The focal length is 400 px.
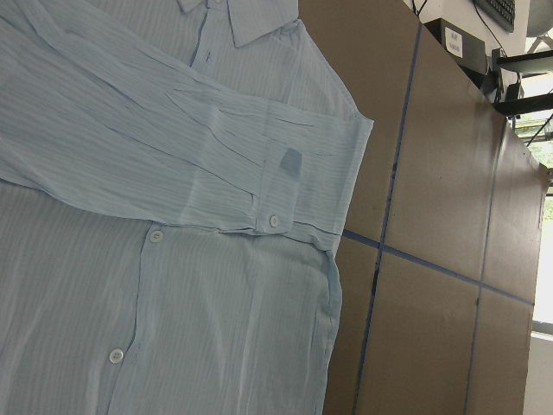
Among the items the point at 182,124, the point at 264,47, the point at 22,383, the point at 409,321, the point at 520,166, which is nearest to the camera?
the point at 22,383

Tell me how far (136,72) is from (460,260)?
716 mm

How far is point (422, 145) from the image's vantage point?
2.326 feet

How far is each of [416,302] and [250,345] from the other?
371 millimetres

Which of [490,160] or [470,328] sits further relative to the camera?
[490,160]

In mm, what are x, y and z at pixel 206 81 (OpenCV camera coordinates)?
(-72, -131, 410)

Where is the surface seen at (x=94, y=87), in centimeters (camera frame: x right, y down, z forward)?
(-15.3, -10.2, 33.7)

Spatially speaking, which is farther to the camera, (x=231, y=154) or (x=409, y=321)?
(x=409, y=321)

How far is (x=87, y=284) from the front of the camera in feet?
1.105

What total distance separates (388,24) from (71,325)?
1.971 ft

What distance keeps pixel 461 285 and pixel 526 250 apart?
0.412 m

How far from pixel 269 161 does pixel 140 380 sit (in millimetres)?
263

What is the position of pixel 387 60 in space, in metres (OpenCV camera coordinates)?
(0.174, -0.235, 0.633)

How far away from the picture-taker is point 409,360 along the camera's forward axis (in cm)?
69.1

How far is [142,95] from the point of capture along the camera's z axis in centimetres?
36.5

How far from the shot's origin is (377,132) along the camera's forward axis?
61.8cm

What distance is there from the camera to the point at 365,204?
0.600 metres

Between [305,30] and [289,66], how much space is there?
0.183ft

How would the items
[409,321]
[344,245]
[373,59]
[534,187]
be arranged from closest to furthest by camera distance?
[344,245] < [373,59] < [409,321] < [534,187]

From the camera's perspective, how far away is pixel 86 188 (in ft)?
1.094

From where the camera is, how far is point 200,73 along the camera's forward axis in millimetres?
406

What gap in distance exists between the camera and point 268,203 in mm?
465

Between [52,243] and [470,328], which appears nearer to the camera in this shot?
[52,243]
